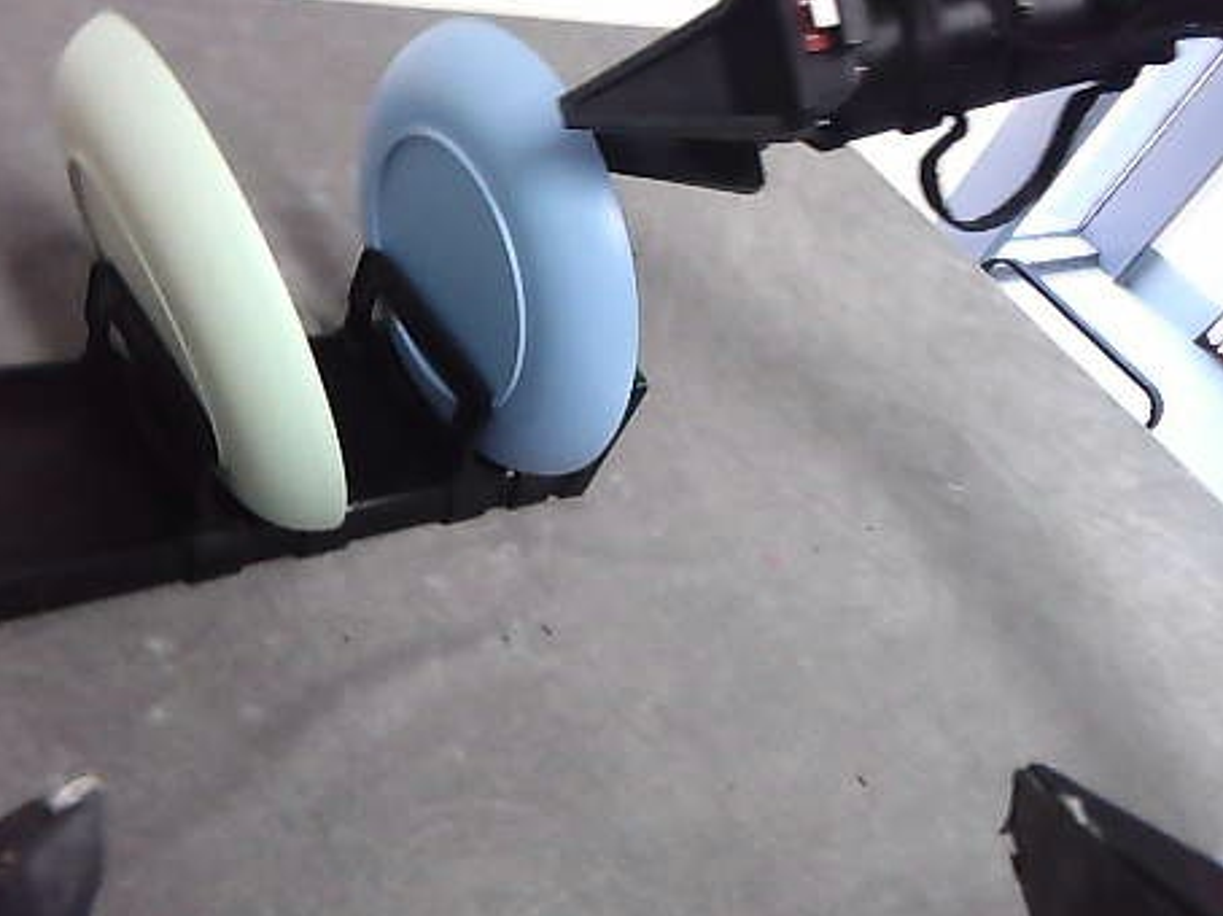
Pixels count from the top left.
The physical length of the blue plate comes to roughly 18.1 centimeters.
